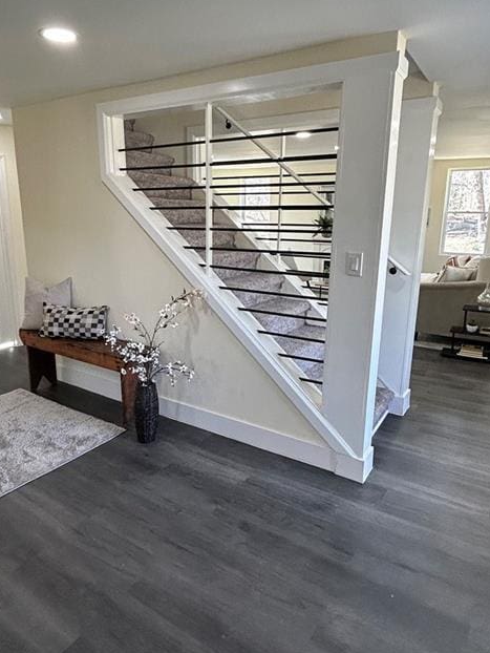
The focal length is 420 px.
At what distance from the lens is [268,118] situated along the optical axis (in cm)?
357

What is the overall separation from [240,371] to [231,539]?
3.43 feet

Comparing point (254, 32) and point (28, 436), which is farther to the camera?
point (28, 436)

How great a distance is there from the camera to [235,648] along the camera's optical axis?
5.15ft

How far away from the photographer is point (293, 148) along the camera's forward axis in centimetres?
527

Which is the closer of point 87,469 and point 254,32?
point 254,32

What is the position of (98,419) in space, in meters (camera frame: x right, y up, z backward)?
(-1.11, -0.70, -3.18)

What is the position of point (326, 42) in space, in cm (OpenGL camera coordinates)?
(41, 142, -210)

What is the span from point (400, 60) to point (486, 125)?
123 inches

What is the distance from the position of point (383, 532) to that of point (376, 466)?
57cm

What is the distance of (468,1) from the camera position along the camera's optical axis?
168 cm

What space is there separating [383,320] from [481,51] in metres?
1.77

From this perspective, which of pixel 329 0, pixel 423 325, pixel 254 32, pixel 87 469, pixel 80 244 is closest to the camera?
pixel 329 0

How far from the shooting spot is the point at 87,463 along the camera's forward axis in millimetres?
2641

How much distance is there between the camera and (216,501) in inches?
91.8

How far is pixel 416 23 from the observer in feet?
6.22

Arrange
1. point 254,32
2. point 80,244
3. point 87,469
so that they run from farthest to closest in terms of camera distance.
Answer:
1. point 80,244
2. point 87,469
3. point 254,32

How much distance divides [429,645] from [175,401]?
208 cm

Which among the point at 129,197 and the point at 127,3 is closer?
the point at 127,3

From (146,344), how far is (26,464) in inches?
43.9

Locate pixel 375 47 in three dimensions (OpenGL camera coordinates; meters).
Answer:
(0.62, 1.34, -2.02)

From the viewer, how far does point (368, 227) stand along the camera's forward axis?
2188 millimetres

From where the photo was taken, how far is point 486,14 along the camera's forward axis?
1.80 meters
